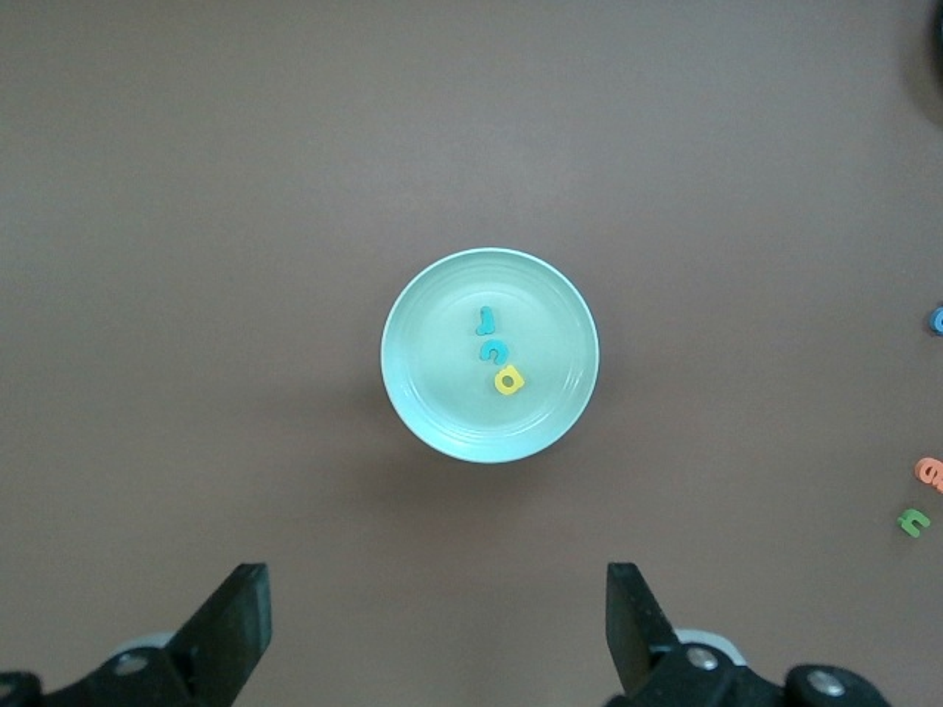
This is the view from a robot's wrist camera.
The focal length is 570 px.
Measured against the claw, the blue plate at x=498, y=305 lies right.
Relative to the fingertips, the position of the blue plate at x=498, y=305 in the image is higher.
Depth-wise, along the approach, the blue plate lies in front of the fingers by 377 millimeters.
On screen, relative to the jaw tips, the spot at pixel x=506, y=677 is lower.
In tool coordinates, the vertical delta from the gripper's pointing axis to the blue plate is 80 millimeters up.
